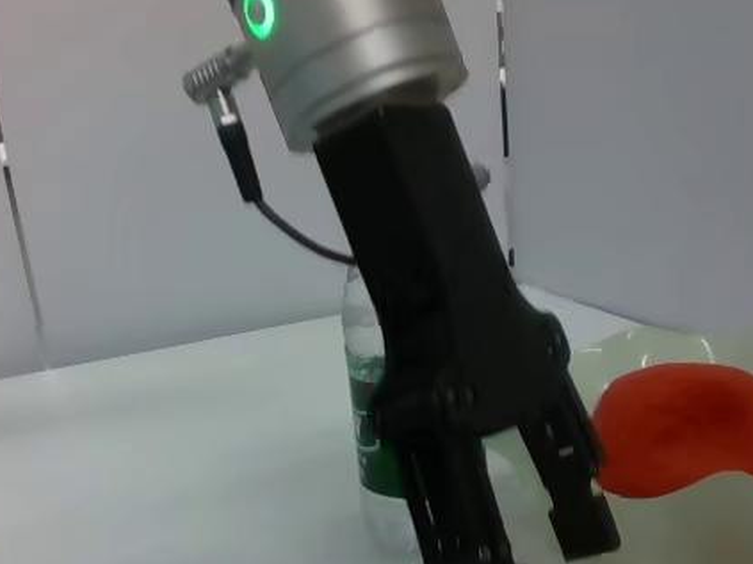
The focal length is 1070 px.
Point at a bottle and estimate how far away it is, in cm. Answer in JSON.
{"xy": [380, 468], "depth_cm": 47.7}
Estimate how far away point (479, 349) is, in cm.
31.7
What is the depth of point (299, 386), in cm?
73.8
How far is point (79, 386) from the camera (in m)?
0.78
